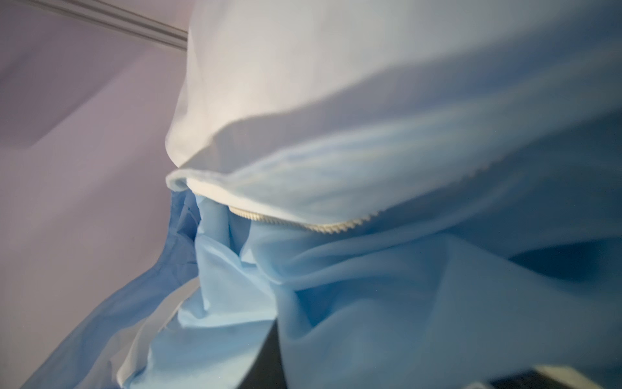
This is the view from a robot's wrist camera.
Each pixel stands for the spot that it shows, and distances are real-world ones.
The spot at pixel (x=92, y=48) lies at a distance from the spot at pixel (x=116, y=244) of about 38.4 cm.
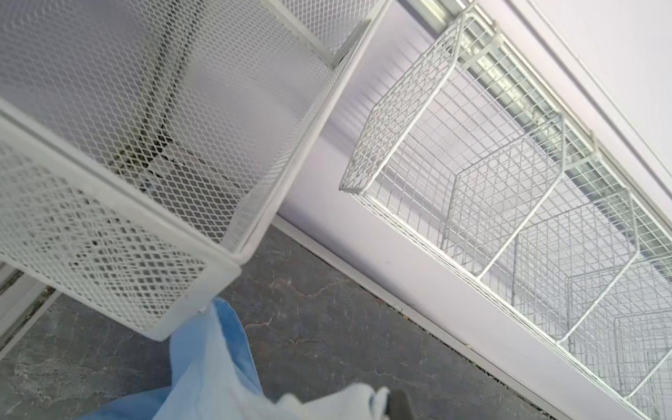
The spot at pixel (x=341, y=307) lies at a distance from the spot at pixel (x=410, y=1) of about 41.2 cm.
